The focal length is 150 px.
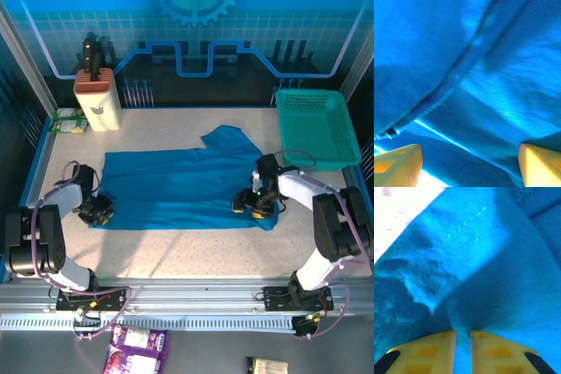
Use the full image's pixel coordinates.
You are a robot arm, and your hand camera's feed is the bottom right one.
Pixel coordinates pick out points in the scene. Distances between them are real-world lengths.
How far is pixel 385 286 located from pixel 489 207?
0.184 feet

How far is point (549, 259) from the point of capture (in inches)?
3.14

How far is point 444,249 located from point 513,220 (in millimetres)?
32

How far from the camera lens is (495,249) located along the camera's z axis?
0.070 m

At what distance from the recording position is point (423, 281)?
0.229 ft

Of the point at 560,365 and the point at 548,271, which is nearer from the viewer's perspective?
the point at 548,271

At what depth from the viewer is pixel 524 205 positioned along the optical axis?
0.067m

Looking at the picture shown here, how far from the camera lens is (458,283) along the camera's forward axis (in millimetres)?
73

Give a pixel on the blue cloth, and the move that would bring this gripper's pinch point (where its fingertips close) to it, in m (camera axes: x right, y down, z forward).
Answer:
(498, 272), offset (0.019, -0.038, -0.017)

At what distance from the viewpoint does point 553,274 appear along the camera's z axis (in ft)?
0.277

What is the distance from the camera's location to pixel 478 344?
0.227 feet

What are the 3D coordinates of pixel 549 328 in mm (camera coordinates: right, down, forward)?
(56, 33, 106)

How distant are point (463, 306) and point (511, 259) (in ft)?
0.111

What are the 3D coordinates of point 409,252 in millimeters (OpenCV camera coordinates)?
(-25, -12, 62)

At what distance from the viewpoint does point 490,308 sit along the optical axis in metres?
0.085

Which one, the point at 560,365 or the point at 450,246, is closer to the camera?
the point at 450,246

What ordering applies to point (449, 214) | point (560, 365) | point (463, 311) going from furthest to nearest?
point (560, 365) → point (463, 311) → point (449, 214)

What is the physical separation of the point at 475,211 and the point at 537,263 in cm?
4.1
